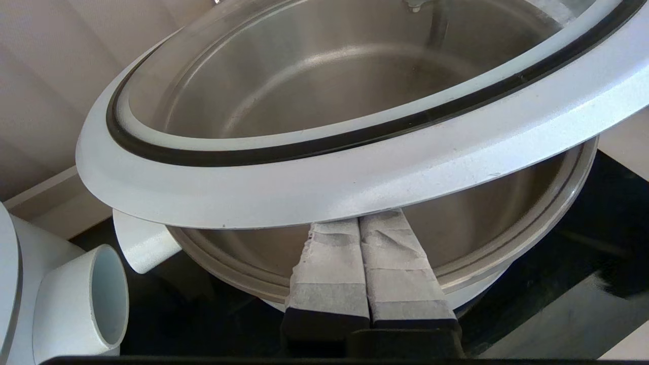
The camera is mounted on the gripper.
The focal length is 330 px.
Camera-to-point at x=56, y=97 range (cm)? Use a full sentence.
=> From the viewpoint of this photo, the point at x=56, y=97 is 36.2 cm away.
How long would a straight line from the point at x=56, y=97 to the point at x=102, y=59 be (cm)? Reply in plain English.
=> Straight-line distance, the point at x=56, y=97 to the point at x=102, y=59: 6.6 cm.
hey which is further back, the point at x=102, y=59 or the point at x=30, y=284
Use a full sentence.
=> Comparing how far the point at x=102, y=59 and the point at x=30, y=284 are from the camera, the farther is the point at x=102, y=59.
Would the point at x=84, y=44 be farther from the viewpoint than the point at x=173, y=338? True or false?
=> True
At what distance from the camera does the point at x=127, y=235 appear (cm)? Use a full sentence.
=> The scene depth at the point at x=127, y=235 is 24.2 cm.
Tell me the distance from the viewpoint to the point at x=14, y=159. Report lengths in cm. Use a full sentence.
=> The estimated depth of the point at x=14, y=159 from the camera is 38.1 cm.
In the actual world, the point at x=173, y=338 is how far from the point at x=14, y=159 (cm)? Use a full sentence.
=> A straight line from the point at x=173, y=338 to the point at x=14, y=159 would be 29.6 cm long.
